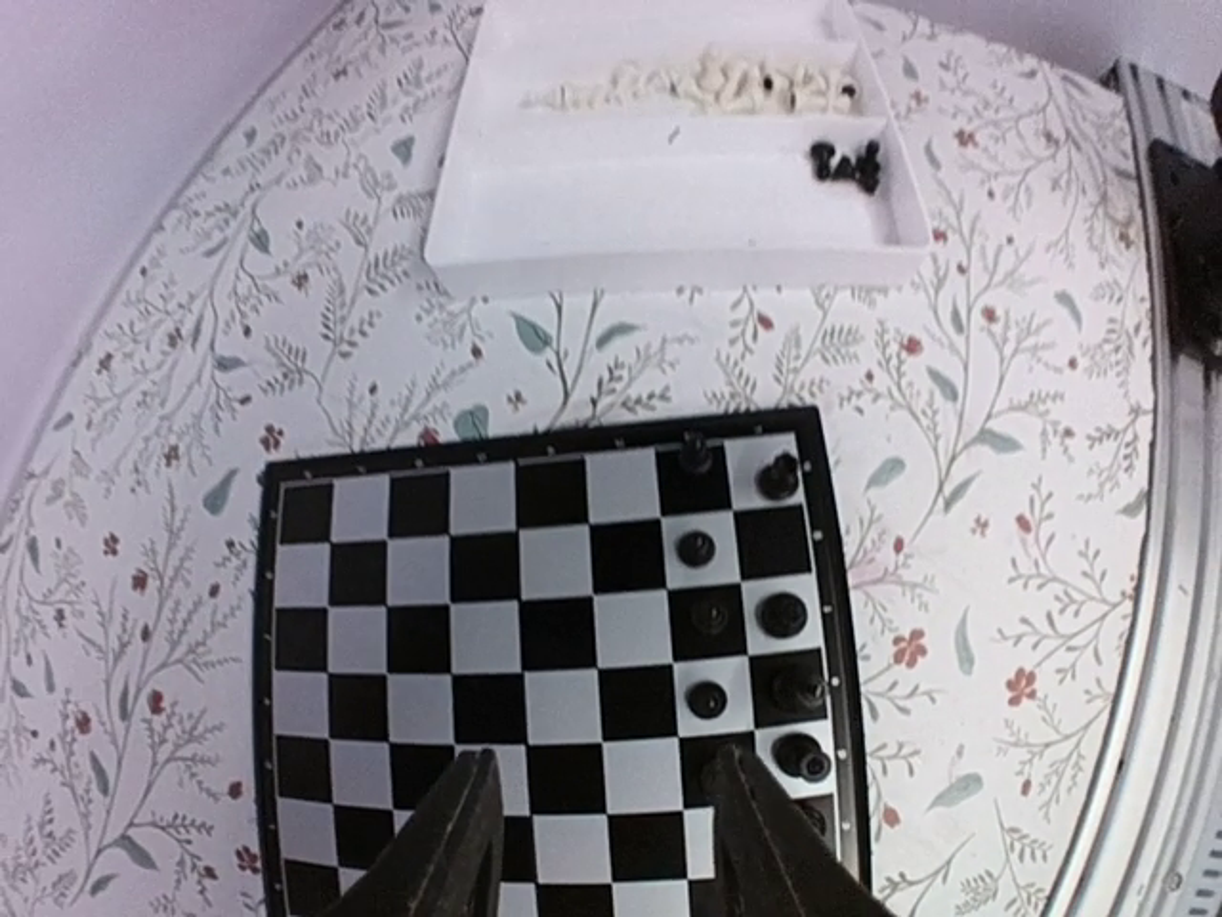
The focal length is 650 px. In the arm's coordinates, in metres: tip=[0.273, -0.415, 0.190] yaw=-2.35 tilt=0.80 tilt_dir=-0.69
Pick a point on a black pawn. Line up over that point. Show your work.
Black pawn: pixel (707, 698)
Where the gripper would land: (649, 715)
Offset right in the image ≈ 0.024 m
Offset up in the image ≈ 0.007 m
Image right, in the arm's axes = (cos(yaw), sin(yaw)) = (cos(-2.35), sin(-2.35)) = (-0.703, -0.711)
Image up, in the arm's axes = (-sin(yaw), cos(yaw)) = (0.711, -0.703)
Move = offset right × image right + offset up × image up = 0.024 × (-0.703, -0.711) + 0.007 × (0.711, -0.703) = (-0.012, -0.022) m
Target = tip + move = (0.273, -0.415) + (-0.012, -0.022) = (0.261, -0.437) m
Distance to move = √((-0.012)² + (-0.022)²) = 0.025 m
Lined up to begin with (within 0.02 m)? 0.025 ≥ 0.02, so no
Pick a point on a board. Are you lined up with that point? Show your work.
Board: pixel (493, 593)
Where the gripper would land: (649, 715)
Offset right in the image ≈ -0.068 m
Offset up in the image ≈ 0.053 m
Image right, in the arm's axes = (cos(yaw), sin(yaw)) = (cos(-2.35), sin(-2.35)) = (-0.703, -0.711)
Image up, in the arm's axes = (-sin(yaw), cos(yaw)) = (0.711, -0.703)
Move = offset right × image right + offset up × image up = -0.068 × (-0.703, -0.711) + 0.053 × (0.711, -0.703) = (0.085, 0.011) m
Target = tip + move = (0.273, -0.415) + (0.085, 0.011) = (0.358, -0.404) m
Distance to move = √(0.085² + 0.011²) = 0.086 m
Lined up (within 0.02 m)? 0.086 ≥ 0.02, so no
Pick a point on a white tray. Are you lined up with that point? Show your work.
White tray: pixel (655, 195)
Where the gripper would land: (649, 715)
Offset right in the image ≈ 0.011 m
Offset up in the image ≈ 0.278 m
Image right, in the arm's axes = (cos(yaw), sin(yaw)) = (cos(-2.35), sin(-2.35)) = (-0.703, -0.711)
Image up, in the arm's axes = (-sin(yaw), cos(yaw)) = (0.711, -0.703)
Move = offset right × image right + offset up × image up = 0.011 × (-0.703, -0.711) + 0.278 × (0.711, -0.703) = (0.190, -0.203) m
Target = tip + move = (0.273, -0.415) + (0.190, -0.203) = (0.463, -0.618) m
Distance to move = √(0.190² + (-0.203)²) = 0.278 m
Lined up (within 0.02 m)? 0.278 ≥ 0.02, so no
